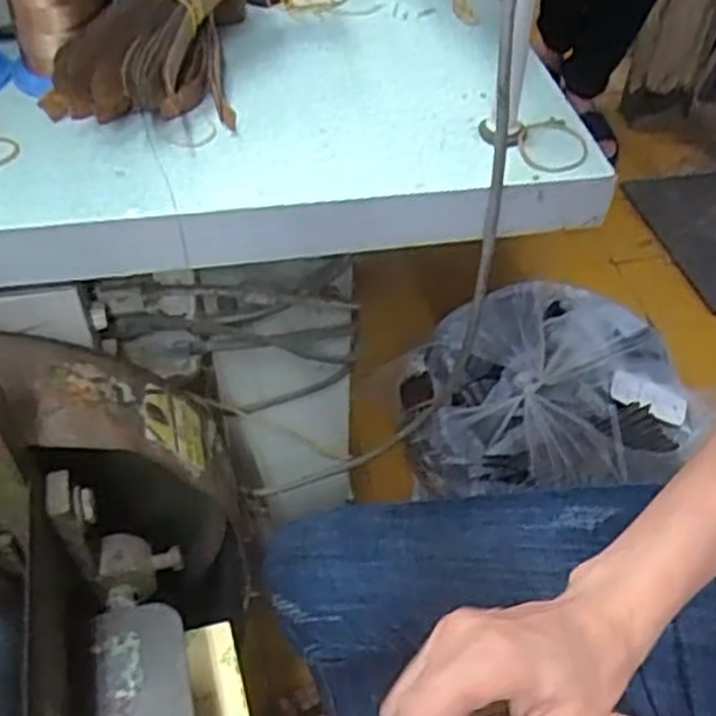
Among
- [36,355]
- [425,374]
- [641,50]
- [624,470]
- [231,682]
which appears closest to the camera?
[36,355]

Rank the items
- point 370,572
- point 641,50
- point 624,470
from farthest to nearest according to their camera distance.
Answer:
1. point 641,50
2. point 624,470
3. point 370,572

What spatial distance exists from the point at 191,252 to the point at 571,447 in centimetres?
64.5

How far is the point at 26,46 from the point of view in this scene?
52.3 cm

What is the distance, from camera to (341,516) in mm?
637

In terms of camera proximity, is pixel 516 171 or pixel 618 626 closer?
pixel 618 626

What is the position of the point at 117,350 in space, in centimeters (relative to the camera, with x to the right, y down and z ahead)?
(-15.8, -0.3, 55.9)

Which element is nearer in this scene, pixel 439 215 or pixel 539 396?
pixel 439 215

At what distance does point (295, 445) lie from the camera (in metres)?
0.790

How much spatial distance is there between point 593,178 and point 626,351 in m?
0.646

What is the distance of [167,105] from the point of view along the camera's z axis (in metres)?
0.506

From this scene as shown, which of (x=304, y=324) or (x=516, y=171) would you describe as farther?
(x=304, y=324)

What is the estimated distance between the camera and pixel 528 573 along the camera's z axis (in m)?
0.524

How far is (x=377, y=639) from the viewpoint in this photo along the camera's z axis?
59.8 cm

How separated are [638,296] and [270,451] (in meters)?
1.036

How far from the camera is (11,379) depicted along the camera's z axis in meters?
0.440

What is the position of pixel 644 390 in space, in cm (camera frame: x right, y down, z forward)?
(37.3, 4.4, 106.6)

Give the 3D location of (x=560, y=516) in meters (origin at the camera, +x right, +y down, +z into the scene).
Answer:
(0.136, 0.107, 0.543)

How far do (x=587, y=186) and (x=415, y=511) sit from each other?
0.259 m

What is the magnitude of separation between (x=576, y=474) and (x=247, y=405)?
0.425 m

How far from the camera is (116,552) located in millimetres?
484

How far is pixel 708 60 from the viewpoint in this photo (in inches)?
75.11

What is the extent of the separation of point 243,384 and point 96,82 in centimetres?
30.5
